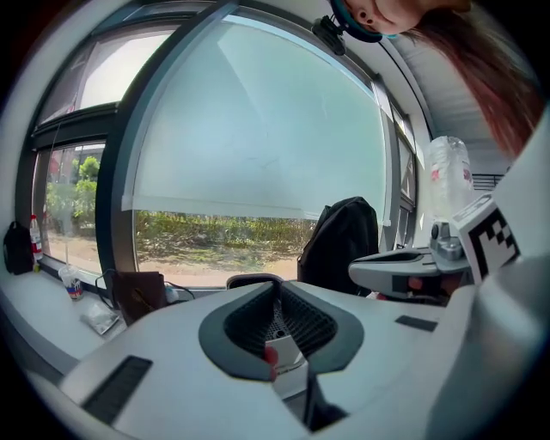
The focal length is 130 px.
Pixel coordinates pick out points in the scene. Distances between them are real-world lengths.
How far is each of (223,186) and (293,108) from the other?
1.663ft

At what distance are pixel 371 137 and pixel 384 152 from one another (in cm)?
24.5

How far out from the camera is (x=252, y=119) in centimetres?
45.7

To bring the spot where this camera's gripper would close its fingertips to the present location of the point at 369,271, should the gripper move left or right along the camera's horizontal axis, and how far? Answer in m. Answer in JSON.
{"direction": "right", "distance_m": 0.089}

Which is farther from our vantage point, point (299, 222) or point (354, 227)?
point (299, 222)

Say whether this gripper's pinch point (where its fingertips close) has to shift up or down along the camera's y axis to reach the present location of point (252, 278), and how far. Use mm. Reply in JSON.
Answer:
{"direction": "down", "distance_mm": 138}

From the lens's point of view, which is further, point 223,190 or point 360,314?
point 223,190

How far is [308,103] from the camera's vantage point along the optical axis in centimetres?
54.8

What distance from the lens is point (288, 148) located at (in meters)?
0.532

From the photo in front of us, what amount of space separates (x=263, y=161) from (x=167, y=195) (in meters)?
0.380

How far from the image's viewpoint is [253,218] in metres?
0.520

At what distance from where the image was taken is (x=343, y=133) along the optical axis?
0.661 meters

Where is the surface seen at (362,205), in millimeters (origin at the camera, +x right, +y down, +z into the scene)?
(291, -41, 390)

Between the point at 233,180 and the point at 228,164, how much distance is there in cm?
6.4

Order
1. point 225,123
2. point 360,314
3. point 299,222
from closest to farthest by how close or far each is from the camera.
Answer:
point 360,314
point 225,123
point 299,222

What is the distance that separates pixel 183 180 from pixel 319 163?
23.59 inches

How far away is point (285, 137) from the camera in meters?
0.522

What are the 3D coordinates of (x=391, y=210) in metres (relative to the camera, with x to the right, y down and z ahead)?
(0.971, -0.065, 0.879)

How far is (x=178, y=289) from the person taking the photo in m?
0.364

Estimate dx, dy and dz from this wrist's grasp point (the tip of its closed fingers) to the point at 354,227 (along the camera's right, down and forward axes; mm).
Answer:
(249, -22, 276)

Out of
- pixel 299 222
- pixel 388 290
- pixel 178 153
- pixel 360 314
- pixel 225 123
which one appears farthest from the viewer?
pixel 299 222

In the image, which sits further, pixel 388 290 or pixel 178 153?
pixel 178 153

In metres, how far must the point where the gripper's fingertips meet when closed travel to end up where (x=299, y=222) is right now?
0.535

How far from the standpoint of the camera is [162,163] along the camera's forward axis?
0.353 m

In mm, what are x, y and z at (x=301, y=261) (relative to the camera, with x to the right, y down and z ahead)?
(94, 163, 464)

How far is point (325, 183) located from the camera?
63.0 cm
